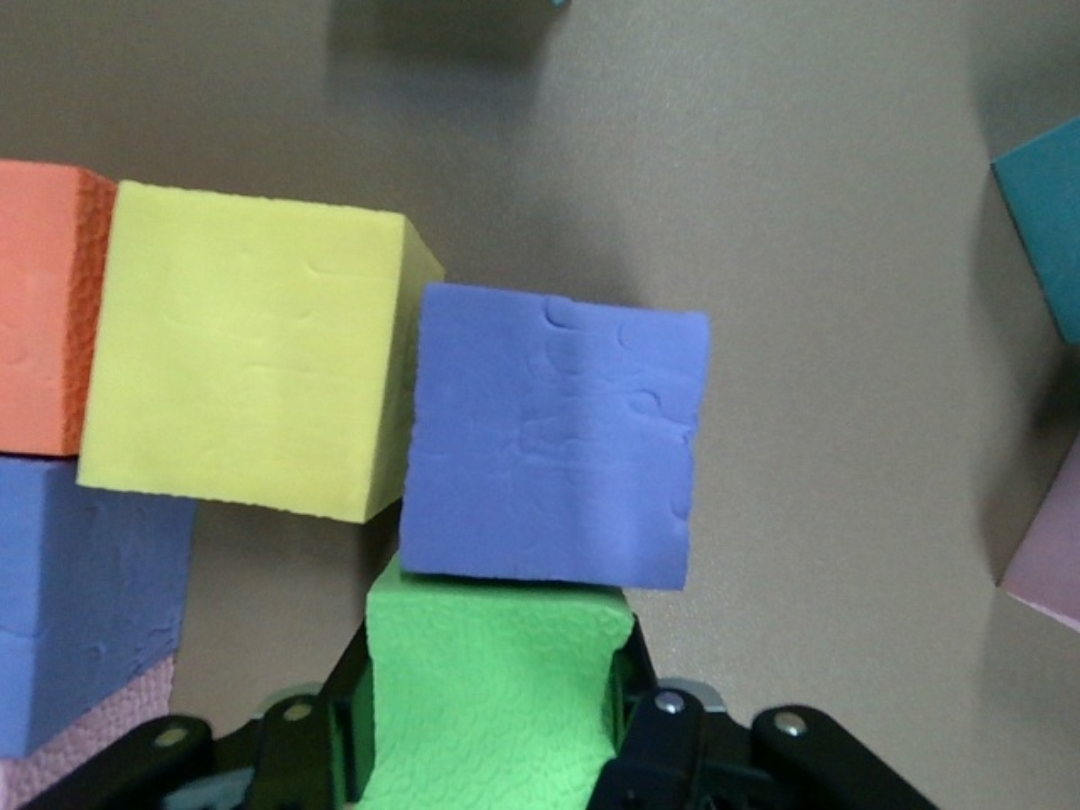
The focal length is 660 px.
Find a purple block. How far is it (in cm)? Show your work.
Pixel: (554, 436)
Endpoints: (541, 581), (568, 299)
Size in the image = √((568 − 541)² + (581 − 299)²) = 283 px
Physical size ≈ 5.7 cm
Depth = focal length × physical size / size in the image = 660 × 5.7 / 283 = 13.3 cm
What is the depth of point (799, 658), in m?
0.193
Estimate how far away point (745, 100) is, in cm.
19.1
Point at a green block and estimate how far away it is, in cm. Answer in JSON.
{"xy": [493, 701], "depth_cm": 13.1}
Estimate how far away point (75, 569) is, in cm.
14.2
